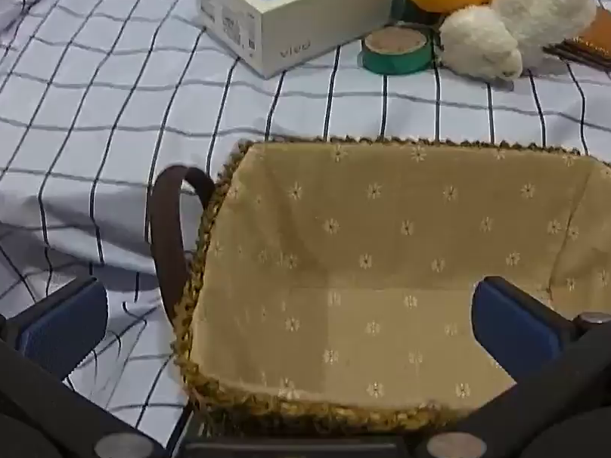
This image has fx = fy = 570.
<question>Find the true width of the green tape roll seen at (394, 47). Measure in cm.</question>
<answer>It measures about 4.7 cm.</answer>
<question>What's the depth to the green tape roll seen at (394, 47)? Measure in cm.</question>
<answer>Depth: 36.5 cm.</answer>
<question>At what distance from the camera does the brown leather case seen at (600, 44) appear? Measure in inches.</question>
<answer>The depth is 14.8 in.</answer>
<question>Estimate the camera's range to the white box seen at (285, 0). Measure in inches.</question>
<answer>That's 13.7 in.</answer>
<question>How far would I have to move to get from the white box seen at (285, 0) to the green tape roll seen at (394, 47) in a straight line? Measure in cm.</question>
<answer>Straight line: 7.8 cm.</answer>
